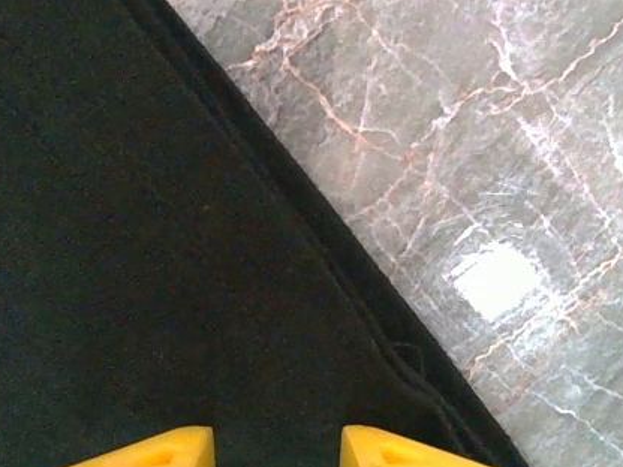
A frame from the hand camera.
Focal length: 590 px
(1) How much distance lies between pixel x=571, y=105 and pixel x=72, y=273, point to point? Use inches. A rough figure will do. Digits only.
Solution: 3
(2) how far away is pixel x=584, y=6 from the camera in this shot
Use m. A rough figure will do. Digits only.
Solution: 0.10
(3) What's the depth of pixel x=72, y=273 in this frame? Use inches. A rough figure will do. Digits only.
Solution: 4
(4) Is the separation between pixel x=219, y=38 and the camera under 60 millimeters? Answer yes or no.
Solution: No
